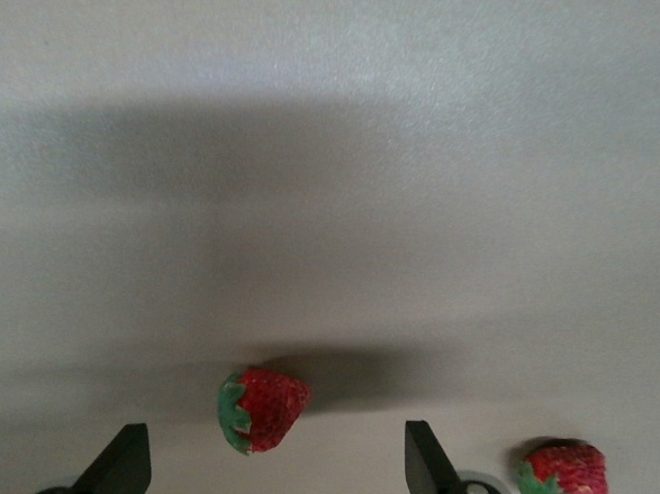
What distance is the strawberry near 262,401 from the camera at? Answer in centimetres. Round it. Write numbers in words.
Answer:
seventeen centimetres
Give the two-axis move, ignoring depth, that centers the gripper on the strawberry near 262,401. Answer in centimetres. Round it. Write numbers in words.
Answer:
left one centimetre and up one centimetre
